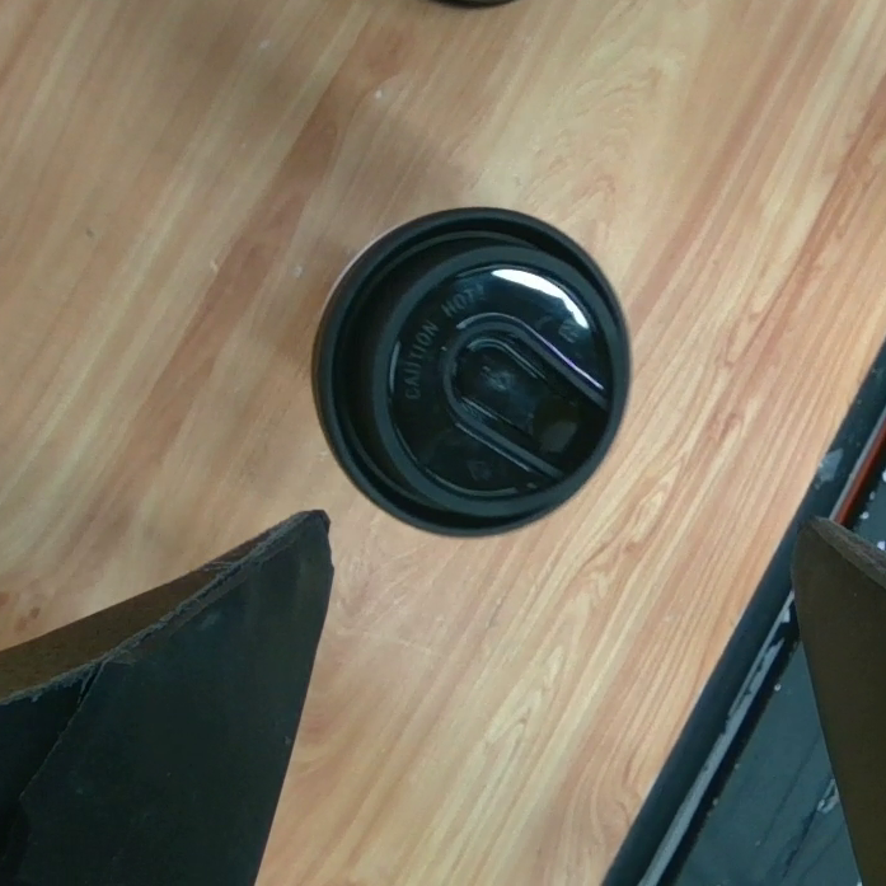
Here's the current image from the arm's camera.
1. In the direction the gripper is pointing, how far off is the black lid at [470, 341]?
70 millimetres
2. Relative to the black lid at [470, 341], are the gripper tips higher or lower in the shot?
lower
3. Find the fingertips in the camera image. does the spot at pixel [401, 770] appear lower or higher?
lower
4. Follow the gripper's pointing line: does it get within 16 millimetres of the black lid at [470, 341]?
no
